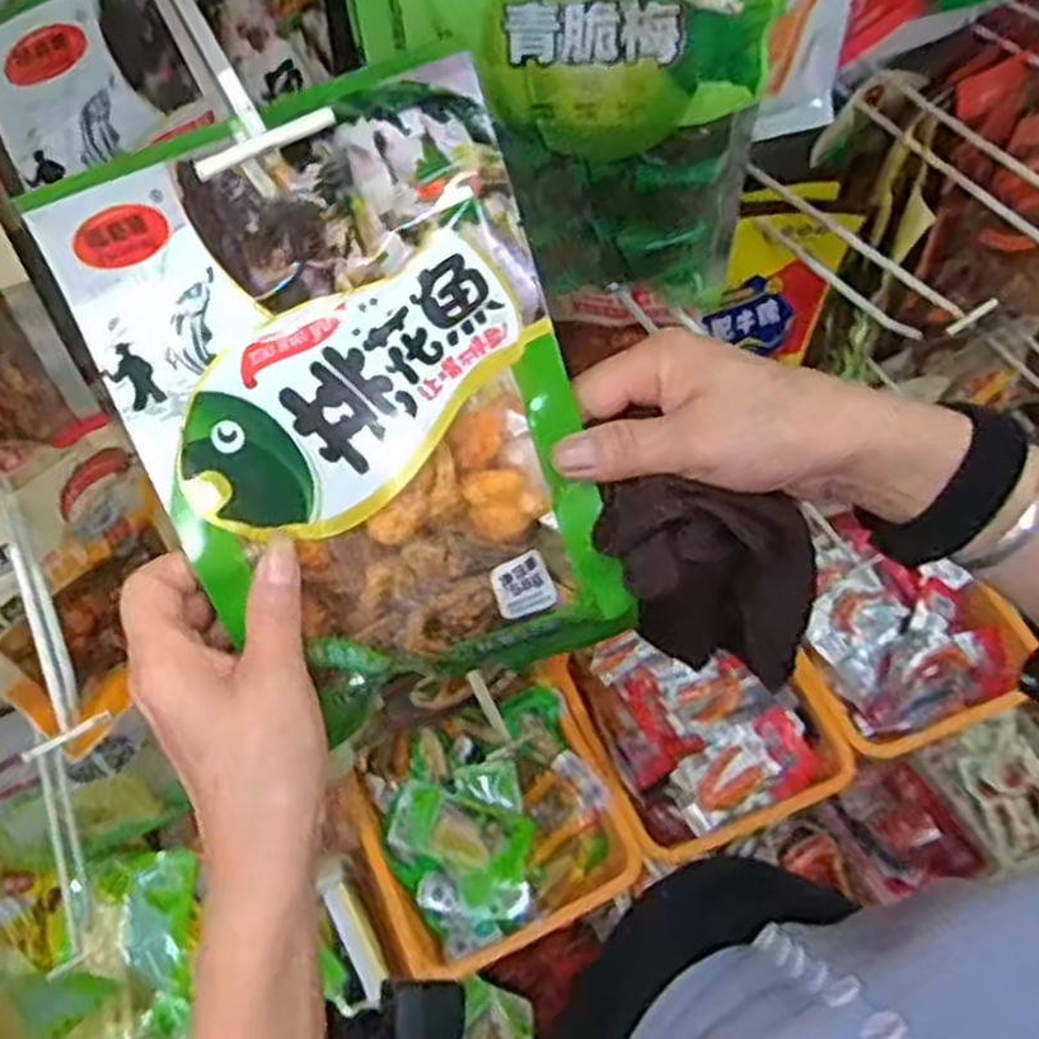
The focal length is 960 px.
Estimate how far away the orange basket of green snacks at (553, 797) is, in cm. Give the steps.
Edges: (371, 890), (619, 786)
Actual size ≈ 33.4 cm
Apparent size = √((619 − 371)² + (890 − 786)²) = 269 px
Distance from the camera = focal length × actual size / apparent size = 960 × 33.4 / 269 = 119.2 cm
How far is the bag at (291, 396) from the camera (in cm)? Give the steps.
Edges: (345, 77), (564, 653)
Actual size ≈ 23.7 cm
Apparent size = √((564 − 345)² + (653 − 77)²) = 616 px
Distance from the camera = focal length × actual size / apparent size = 960 × 23.7 / 616 = 36.9 cm
